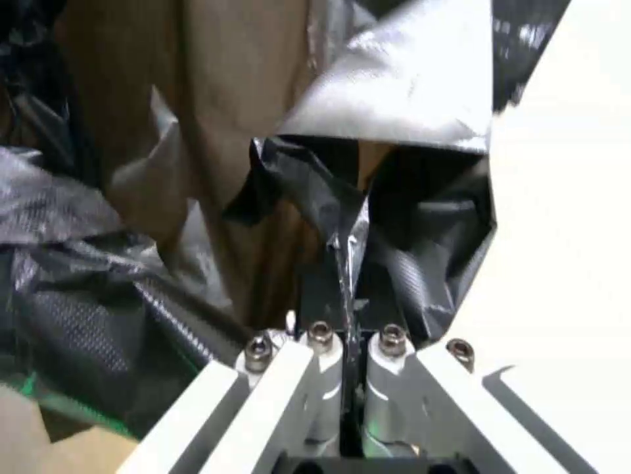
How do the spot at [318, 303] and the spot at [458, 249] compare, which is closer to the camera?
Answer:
The spot at [318, 303]
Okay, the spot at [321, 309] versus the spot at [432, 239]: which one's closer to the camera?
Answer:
The spot at [321, 309]
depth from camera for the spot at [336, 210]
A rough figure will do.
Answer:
About 5 inches
